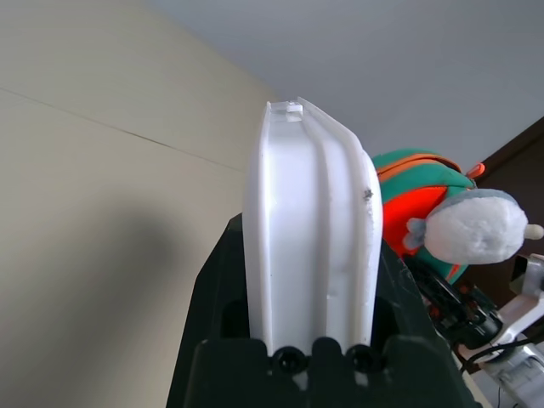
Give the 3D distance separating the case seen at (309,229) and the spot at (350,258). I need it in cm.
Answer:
1.1
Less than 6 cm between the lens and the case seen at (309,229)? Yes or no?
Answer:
no
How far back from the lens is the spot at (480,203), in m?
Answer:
0.334
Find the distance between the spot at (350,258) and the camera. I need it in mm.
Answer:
76
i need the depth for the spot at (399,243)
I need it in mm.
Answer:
392
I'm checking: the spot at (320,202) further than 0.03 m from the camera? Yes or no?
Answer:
yes
